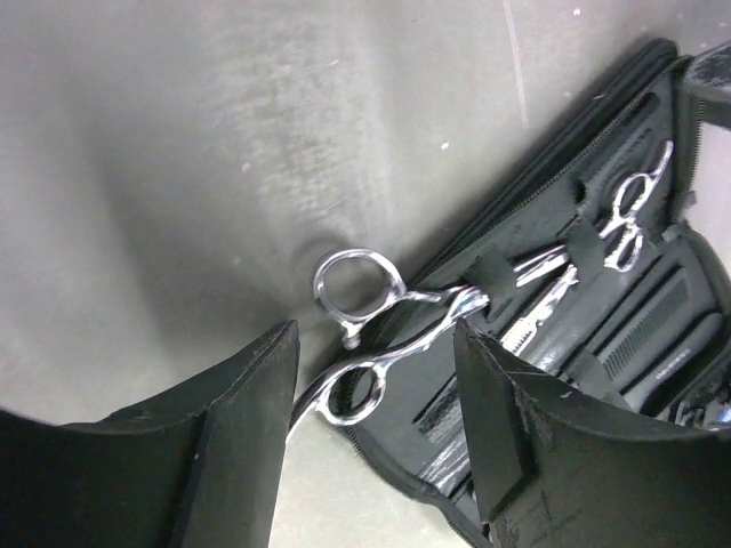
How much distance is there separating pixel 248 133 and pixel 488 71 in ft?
0.289

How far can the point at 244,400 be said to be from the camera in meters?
0.092

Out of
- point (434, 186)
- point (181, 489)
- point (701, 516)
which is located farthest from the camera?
point (434, 186)

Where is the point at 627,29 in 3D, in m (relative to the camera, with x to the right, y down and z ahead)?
(0.107, -0.103, 0.185)

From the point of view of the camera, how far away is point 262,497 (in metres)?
0.104

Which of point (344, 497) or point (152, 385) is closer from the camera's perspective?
point (152, 385)

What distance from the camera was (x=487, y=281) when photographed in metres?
0.174

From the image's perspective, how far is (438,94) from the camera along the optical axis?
147mm

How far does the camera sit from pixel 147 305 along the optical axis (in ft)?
0.405

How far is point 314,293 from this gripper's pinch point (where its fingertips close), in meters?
0.024

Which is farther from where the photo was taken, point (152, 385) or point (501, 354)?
point (152, 385)

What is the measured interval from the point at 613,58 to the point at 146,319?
0.205 meters

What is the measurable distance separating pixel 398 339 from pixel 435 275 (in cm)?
2.7

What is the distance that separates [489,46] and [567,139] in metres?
0.052

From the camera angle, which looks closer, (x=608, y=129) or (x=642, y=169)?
(x=608, y=129)

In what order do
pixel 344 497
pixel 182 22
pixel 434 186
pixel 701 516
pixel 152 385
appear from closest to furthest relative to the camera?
pixel 701 516 < pixel 182 22 < pixel 152 385 < pixel 434 186 < pixel 344 497

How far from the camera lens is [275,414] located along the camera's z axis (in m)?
0.118

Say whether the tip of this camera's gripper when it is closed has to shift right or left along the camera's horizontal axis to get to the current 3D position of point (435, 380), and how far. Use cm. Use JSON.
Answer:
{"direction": "right", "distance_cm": 2.8}

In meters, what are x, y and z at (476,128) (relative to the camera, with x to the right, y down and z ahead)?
(0.038, -0.053, 0.162)

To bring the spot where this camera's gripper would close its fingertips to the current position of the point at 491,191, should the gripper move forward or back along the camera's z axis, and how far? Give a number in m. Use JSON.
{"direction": "forward", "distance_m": 0.028}

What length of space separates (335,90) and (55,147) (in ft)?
0.236

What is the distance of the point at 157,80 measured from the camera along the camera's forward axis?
105 millimetres

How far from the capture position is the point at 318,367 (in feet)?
0.538

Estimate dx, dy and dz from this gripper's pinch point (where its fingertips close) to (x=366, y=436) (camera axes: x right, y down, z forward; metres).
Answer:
(-0.003, 0.048, 0.036)

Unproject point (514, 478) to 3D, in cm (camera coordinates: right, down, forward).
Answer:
(2.7, 3.8, 8.3)

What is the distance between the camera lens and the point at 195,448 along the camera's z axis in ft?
0.223
